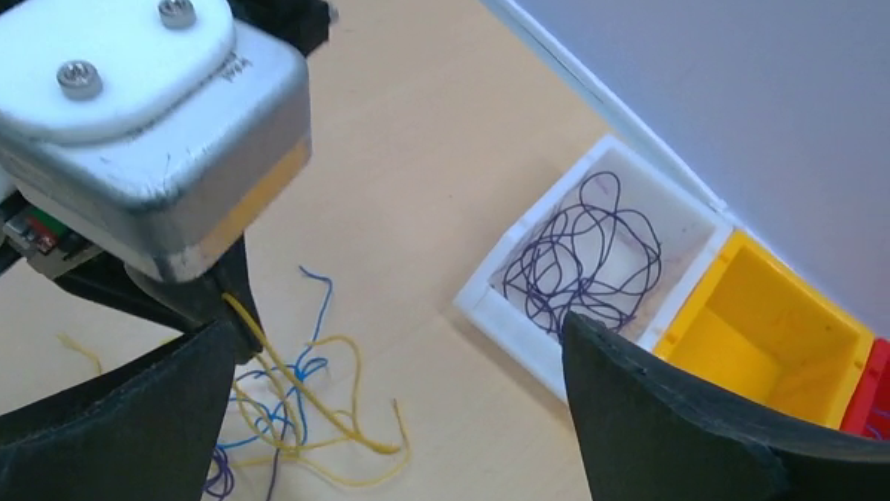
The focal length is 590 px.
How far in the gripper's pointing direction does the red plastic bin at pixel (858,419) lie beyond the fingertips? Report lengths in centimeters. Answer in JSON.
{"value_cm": 7.4}
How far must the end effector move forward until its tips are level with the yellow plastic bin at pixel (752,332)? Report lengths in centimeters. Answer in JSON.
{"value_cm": 17.0}
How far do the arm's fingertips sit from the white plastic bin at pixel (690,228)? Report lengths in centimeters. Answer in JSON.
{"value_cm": 37.2}
